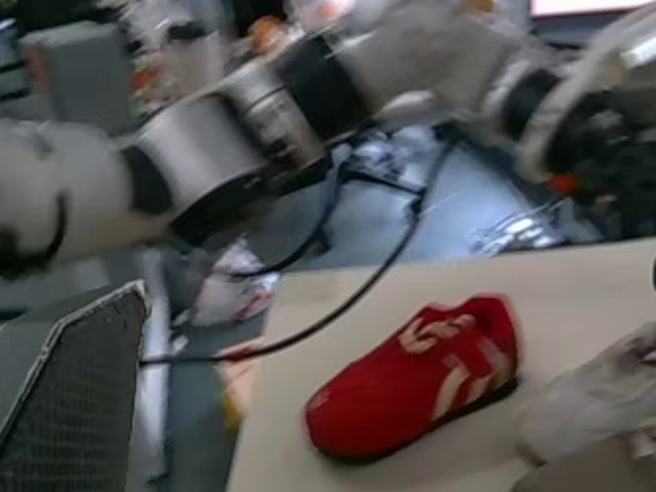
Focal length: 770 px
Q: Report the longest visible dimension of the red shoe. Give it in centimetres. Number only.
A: 15.9
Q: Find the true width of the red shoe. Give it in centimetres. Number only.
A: 6.8
